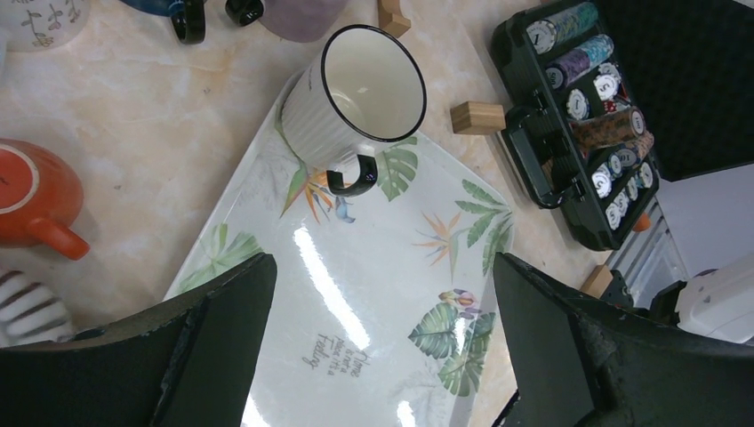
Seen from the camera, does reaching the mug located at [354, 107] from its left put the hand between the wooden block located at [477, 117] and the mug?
no
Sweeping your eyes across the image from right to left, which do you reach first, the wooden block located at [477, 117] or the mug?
the wooden block
